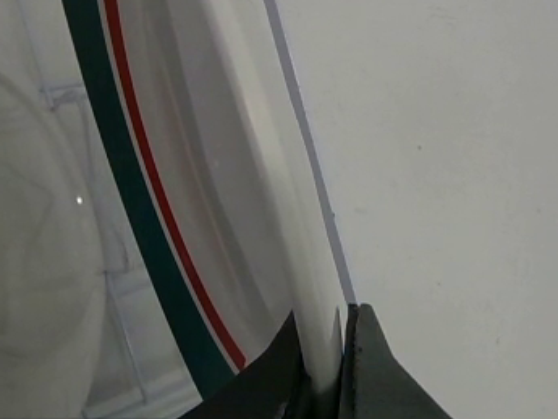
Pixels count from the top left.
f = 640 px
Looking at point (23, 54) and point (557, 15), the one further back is point (557, 15).
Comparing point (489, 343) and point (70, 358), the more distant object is point (489, 343).
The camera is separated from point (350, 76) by 0.459 meters.
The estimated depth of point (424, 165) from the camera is 0.487 meters.
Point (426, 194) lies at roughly 0.486 meters from the camera.
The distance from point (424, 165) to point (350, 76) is 0.092 meters.
